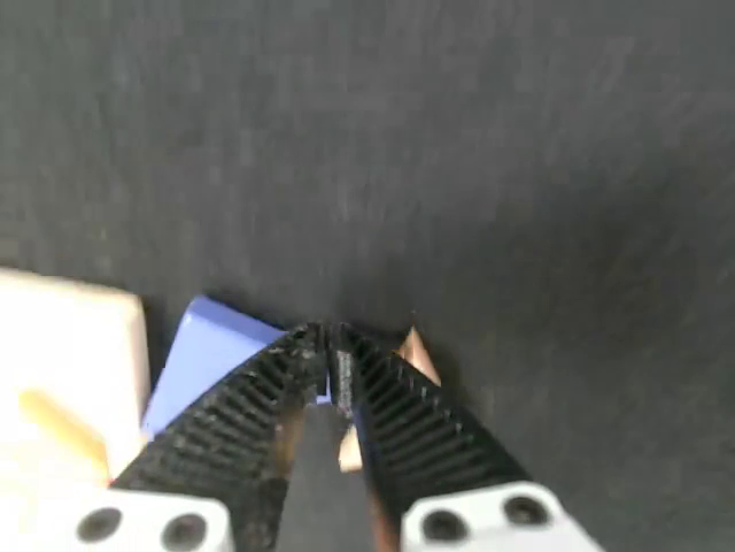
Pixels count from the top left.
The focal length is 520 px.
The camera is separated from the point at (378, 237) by 11.2 cm.
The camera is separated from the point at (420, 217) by 10.9 cm.
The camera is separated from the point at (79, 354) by 12.9 cm.
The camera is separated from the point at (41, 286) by 12.3 cm.
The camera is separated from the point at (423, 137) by 10.0 cm.
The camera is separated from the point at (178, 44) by 9.4 cm.
